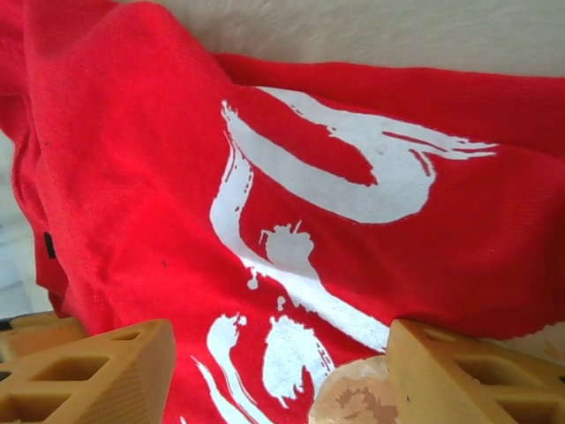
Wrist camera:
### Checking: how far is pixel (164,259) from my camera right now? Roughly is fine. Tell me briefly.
Pixel (164,259) lies at roughly 13 cm from the camera.

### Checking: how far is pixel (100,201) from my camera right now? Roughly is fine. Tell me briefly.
Pixel (100,201) lies at roughly 15 cm from the camera.

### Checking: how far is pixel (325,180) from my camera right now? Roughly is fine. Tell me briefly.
Pixel (325,180) lies at roughly 9 cm from the camera.

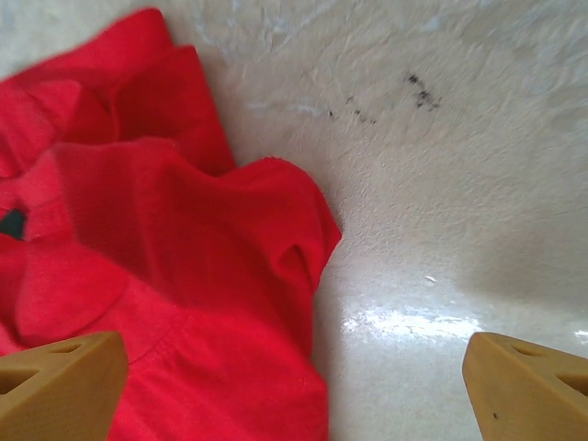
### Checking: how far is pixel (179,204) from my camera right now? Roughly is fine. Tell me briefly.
Pixel (179,204) lies at roughly 9 cm from the camera.

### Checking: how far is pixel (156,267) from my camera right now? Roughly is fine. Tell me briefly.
Pixel (156,267) lies at roughly 9 cm from the camera.

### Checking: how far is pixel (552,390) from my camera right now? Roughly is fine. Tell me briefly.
Pixel (552,390) lies at roughly 6 cm from the camera.

